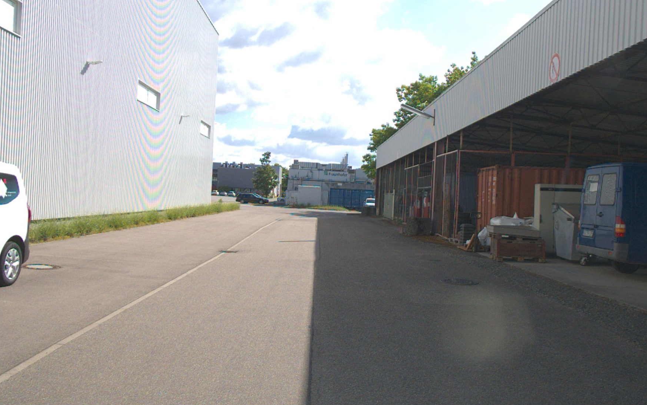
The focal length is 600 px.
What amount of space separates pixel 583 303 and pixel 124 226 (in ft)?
54.2

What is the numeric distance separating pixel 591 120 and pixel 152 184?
74.5ft

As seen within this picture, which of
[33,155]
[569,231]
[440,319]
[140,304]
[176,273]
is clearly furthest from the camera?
[33,155]

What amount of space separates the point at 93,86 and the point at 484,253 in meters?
16.8

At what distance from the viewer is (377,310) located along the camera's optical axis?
8.22 m

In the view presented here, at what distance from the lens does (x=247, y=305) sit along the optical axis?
8.37 m

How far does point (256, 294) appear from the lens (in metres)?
9.35

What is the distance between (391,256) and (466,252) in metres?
2.99

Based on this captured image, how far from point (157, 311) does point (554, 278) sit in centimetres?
789

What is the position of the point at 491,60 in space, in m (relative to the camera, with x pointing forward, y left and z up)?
(17.57, -4.94, 3.98)

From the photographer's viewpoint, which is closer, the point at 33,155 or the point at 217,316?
the point at 217,316

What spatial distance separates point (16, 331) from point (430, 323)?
4691mm

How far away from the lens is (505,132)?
3307cm

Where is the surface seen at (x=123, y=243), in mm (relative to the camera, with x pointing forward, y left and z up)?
(16810, 5613, -1086)

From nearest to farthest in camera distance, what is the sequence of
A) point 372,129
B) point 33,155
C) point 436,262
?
point 436,262
point 33,155
point 372,129

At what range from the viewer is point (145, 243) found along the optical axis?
17.4m

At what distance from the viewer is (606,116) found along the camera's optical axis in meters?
24.8

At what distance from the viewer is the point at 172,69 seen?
121 ft

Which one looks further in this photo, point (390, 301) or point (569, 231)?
point (569, 231)

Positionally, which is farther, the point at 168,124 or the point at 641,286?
the point at 168,124

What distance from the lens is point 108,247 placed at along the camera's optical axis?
15.5 m

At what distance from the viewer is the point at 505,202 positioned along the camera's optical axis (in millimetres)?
19359

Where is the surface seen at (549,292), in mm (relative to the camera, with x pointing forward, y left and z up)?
(10118, -3814, -1449)
